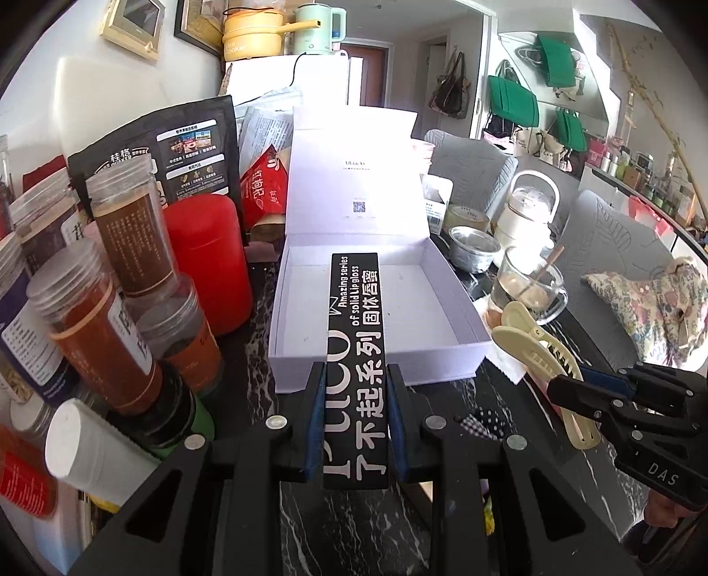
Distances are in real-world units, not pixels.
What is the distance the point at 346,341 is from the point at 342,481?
0.060m

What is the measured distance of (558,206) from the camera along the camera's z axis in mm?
1601

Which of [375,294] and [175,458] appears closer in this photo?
[175,458]

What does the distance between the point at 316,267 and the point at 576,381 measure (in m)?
0.371

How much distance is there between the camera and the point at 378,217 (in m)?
0.408

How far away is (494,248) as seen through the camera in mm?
440

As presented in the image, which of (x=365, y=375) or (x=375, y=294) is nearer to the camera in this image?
(x=365, y=375)

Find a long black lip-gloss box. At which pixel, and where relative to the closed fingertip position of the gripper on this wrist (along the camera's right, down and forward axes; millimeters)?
[356, 337], offset (2, -18, -11)

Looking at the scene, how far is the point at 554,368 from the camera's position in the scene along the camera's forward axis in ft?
0.411

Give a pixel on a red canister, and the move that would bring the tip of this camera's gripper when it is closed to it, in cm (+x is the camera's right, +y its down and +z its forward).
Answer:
[207, 262], offset (-14.4, -7.2, 11.2)

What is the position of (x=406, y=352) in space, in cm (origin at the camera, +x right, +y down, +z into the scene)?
(4.9, 4.7, 23.9)

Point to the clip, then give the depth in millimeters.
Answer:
(531, 337), 126 millimeters

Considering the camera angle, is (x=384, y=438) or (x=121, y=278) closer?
(x=384, y=438)

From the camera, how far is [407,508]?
0.177 m

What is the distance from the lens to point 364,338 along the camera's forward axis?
0.392ft

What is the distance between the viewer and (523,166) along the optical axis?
179.2cm

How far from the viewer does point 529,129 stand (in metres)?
1.570

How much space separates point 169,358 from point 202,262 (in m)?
0.099

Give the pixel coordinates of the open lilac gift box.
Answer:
[305,366]

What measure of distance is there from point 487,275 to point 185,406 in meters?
0.482

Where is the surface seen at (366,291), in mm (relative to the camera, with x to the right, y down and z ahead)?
(7, -4, 134)
